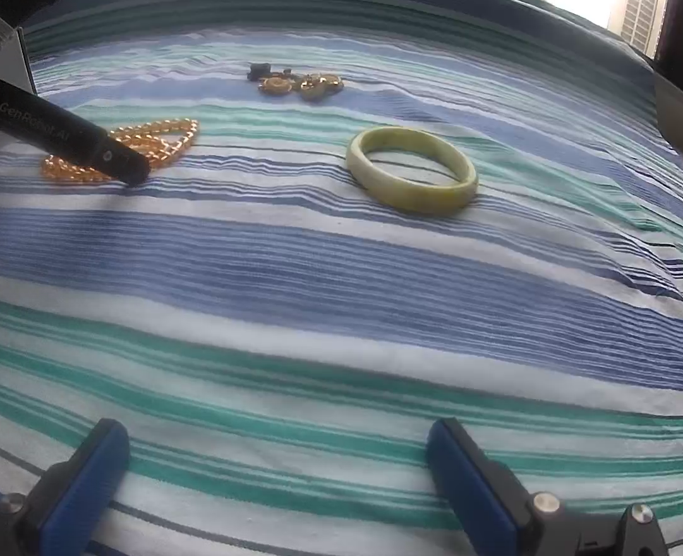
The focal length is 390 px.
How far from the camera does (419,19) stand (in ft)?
1.766

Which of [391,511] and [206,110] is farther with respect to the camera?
[206,110]

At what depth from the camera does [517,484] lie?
78 mm

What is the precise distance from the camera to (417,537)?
0.309 ft

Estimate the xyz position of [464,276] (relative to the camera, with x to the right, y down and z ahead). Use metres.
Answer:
(0.055, -0.001, 0.169)

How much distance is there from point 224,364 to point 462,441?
0.080 meters

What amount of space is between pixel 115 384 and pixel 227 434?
0.044 meters

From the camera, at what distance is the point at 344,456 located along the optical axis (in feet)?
0.358

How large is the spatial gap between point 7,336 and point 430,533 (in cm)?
17.6

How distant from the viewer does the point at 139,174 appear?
18.6cm

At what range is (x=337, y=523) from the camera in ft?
0.311

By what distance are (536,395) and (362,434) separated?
0.071 m

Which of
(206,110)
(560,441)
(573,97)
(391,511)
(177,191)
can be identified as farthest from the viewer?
(573,97)

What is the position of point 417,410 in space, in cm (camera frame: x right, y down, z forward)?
(2.6, 4.3, 12.3)

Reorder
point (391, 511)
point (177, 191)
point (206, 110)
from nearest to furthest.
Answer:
1. point (391, 511)
2. point (177, 191)
3. point (206, 110)

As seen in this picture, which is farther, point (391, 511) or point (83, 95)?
point (83, 95)

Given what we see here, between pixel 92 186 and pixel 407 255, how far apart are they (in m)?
0.179

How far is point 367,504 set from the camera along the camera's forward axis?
100 mm

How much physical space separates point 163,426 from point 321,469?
51 millimetres

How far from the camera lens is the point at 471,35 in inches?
21.60

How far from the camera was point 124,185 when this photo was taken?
19.1cm

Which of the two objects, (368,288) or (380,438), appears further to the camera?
(368,288)

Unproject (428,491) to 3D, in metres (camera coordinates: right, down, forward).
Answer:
(0.029, 0.064, 0.104)
